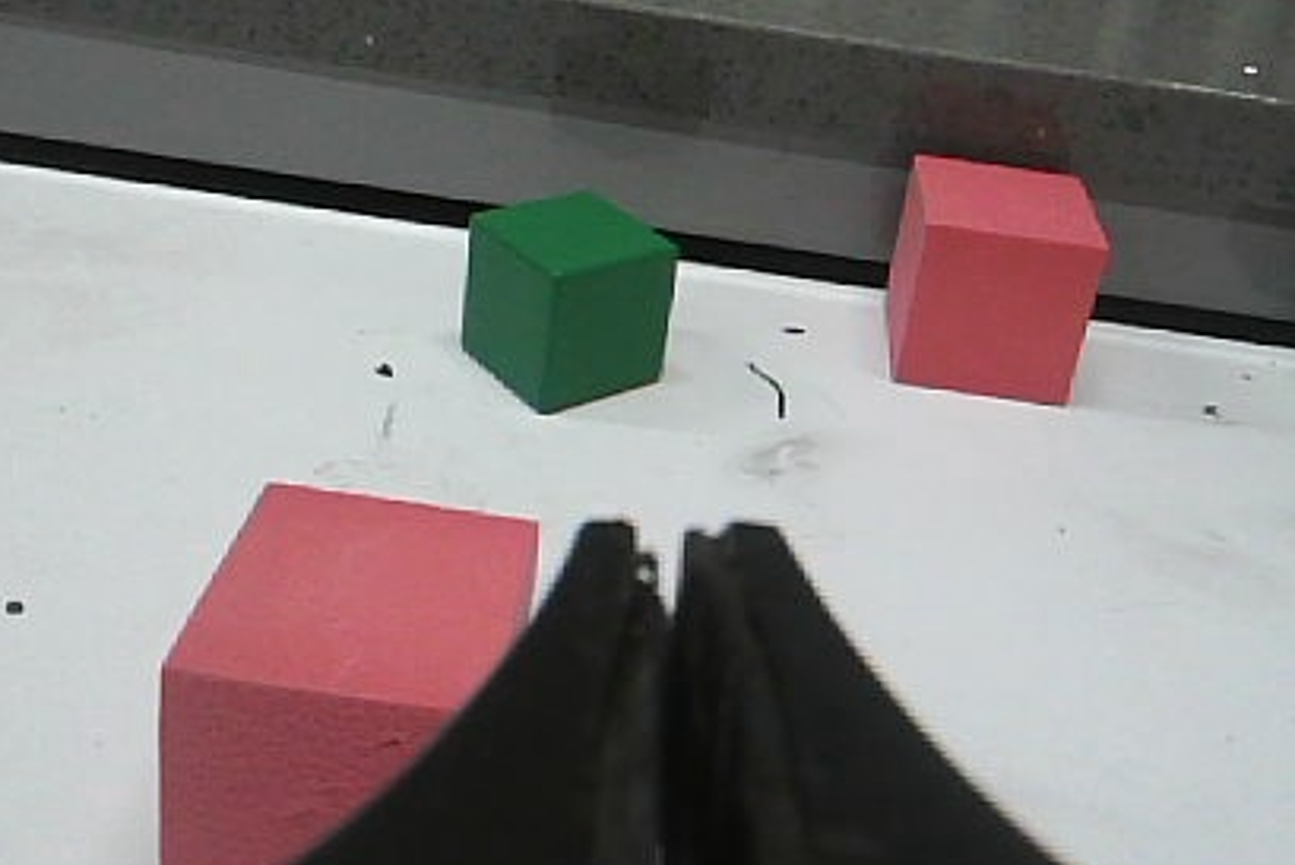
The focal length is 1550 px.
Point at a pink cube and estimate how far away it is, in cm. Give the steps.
Location: (995, 277)
Edge pixels: (981, 392), (1013, 170)
Size in pixels = sqrt((1013 - 981)^2 + (392 - 170)^2) = 224 px
Physical size ≈ 7.9 cm
Distance = focal length * physical size / size in pixels = 1550 * 7.9 / 224 = 54.7 cm
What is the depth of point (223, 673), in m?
0.278
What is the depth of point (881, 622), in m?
0.412
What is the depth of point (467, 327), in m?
0.502
